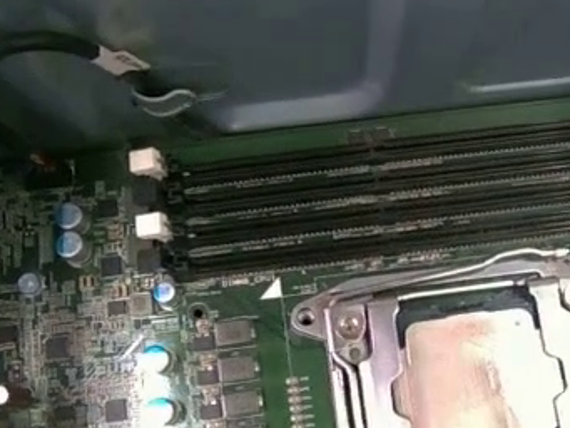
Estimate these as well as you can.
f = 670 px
A string stretched from pixel column 152, row 261 to the cpu at column 483, row 395 would measure 0.101 meters.
From the lens, pixel column 104, row 87 is about 0.192 meters away.
The cpu at column 483, row 395 appears at a camera distance of 0.181 meters.
Pixel column 331, row 59 lies at roughly 0.196 meters from the camera.
Pixel column 142, row 81 appears at a camera distance of 0.194 meters.
